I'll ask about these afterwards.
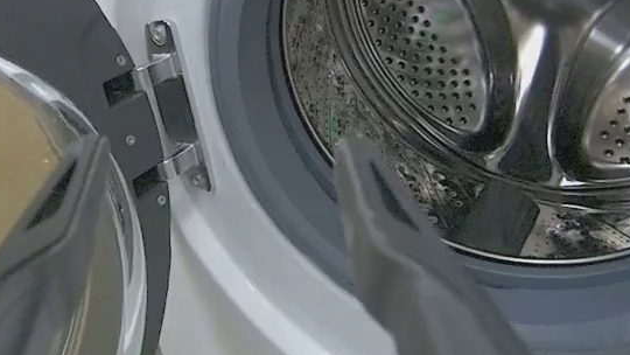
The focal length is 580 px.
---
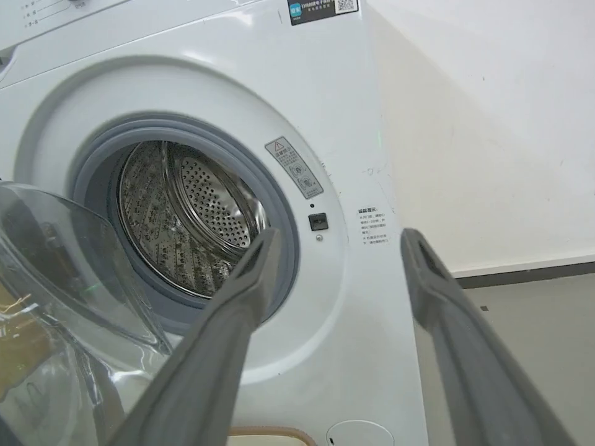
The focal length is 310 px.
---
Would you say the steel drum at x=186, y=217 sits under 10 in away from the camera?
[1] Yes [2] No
2
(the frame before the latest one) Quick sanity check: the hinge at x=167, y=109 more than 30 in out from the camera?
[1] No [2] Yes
1
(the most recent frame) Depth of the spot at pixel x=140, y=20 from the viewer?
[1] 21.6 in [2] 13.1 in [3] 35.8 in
2
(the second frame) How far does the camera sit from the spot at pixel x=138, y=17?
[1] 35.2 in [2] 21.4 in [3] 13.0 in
3
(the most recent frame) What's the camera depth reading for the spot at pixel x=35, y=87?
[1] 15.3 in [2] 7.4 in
1
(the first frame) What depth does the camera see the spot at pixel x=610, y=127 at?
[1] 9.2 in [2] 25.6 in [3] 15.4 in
2
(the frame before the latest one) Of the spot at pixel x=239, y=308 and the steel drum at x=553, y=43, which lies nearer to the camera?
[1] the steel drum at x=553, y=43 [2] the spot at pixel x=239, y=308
2
